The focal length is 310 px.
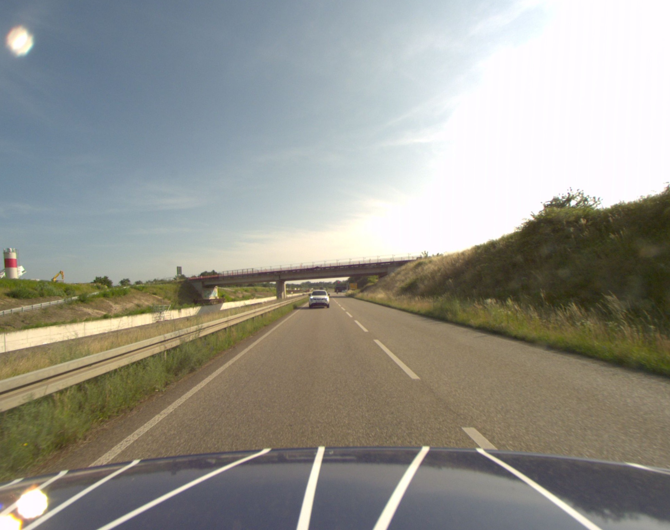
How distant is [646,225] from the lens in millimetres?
14029

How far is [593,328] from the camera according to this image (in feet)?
30.2

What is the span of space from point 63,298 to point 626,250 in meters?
80.4

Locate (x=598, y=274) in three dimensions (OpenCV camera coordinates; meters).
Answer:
(10.34, 0.44, 12.63)

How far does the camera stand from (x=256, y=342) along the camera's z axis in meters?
9.91

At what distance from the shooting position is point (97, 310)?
2167 inches

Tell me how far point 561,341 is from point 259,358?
7758 millimetres

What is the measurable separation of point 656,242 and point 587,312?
4.13m

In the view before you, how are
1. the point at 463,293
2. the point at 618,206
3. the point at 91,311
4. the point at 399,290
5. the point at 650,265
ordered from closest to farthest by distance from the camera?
the point at 650,265 < the point at 618,206 < the point at 463,293 < the point at 399,290 < the point at 91,311

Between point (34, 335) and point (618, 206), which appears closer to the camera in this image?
point (618, 206)

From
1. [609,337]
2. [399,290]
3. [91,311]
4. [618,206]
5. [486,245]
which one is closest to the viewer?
[609,337]

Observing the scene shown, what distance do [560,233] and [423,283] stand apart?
14.7 metres

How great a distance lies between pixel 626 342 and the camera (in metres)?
7.18

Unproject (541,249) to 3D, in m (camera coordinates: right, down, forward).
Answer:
(12.07, -0.81, 18.84)

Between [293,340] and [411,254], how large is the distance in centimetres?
5864

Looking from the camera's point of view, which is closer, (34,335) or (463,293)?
(463,293)

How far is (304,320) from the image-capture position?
16.9 m

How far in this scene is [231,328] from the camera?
998cm

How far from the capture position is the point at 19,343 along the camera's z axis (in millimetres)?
29580

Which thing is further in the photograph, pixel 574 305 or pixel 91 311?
pixel 91 311

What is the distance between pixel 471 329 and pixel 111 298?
247 ft

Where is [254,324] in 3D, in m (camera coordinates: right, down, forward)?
(-3.25, 2.39, 12.06)

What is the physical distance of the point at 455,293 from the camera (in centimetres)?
2412
